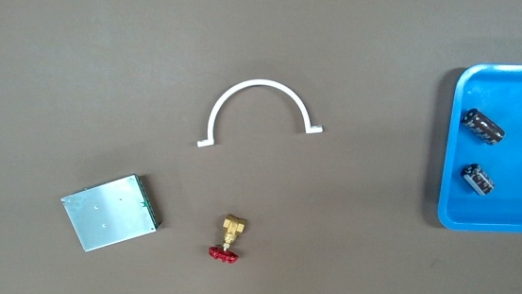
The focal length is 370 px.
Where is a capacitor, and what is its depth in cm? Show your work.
Location: (476, 121)
Edges: (465, 112), (500, 140)
Size in pixels = √((500 − 465)² + (140 − 112)²) = 45 px
Physical size ≈ 6.9 cm
Depth = focal length × physical size / size in pixels = 370 × 6.9 / 45 = 56.7 cm
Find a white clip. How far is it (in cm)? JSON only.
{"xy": [311, 129], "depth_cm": 57.3}
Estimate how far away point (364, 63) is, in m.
0.571
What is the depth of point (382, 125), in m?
0.594
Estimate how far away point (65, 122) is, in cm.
59.5
